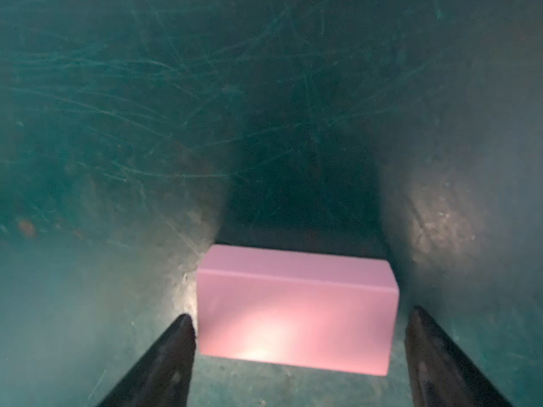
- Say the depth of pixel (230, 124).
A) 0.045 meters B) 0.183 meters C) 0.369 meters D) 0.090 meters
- D
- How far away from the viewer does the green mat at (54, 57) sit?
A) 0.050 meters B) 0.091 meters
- B
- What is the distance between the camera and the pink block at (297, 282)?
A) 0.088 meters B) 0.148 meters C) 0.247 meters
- A
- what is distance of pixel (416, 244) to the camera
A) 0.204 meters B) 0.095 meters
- B
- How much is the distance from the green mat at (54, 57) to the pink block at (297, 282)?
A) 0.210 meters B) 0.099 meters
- B
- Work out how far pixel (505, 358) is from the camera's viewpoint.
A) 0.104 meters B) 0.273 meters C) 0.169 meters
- A
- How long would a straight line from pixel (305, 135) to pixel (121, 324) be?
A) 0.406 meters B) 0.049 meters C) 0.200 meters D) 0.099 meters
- D
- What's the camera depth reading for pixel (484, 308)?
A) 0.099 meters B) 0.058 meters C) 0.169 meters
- A
